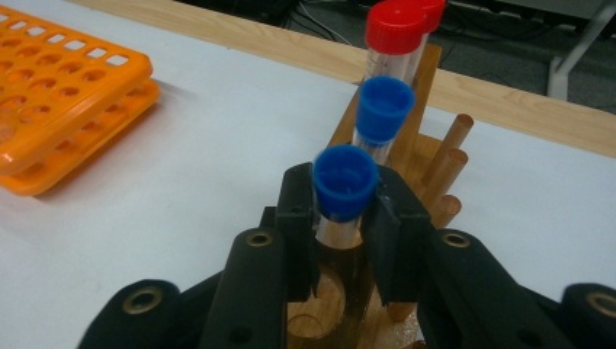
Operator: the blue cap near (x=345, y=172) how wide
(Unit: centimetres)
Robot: About 1.6 cm
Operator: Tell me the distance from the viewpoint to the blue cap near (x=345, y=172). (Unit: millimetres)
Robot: About 88 mm
